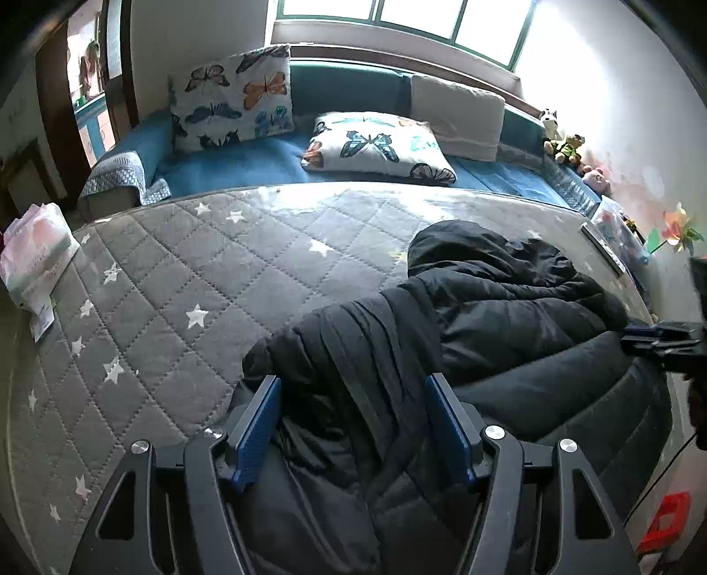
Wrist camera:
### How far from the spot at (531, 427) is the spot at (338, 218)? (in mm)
roughly 314 mm

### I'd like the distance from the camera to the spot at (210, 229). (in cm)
roughly 31 cm

